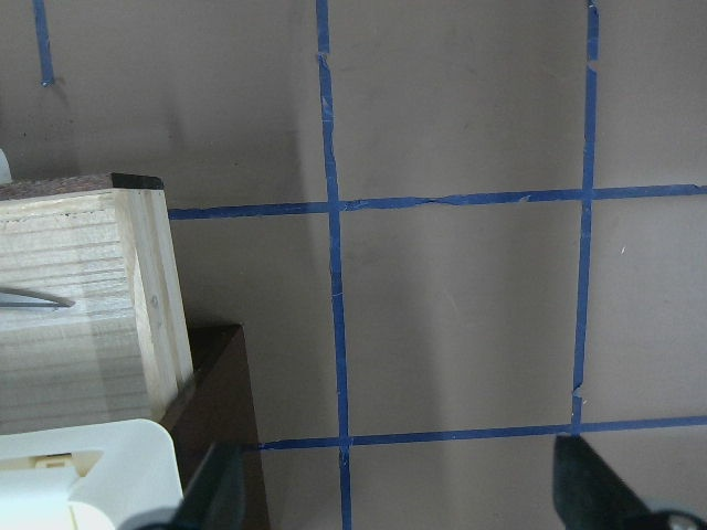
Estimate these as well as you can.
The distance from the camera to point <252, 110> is 46.2 centimeters.
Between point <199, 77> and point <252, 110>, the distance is 5.4 centimeters.
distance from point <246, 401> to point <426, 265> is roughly 21.6 centimeters
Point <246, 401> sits 49.1 centimeters from the camera.
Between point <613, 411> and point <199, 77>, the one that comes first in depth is point <199, 77>.
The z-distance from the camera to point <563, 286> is 49.9 centimeters.
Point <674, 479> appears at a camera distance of 54.3 centimeters.
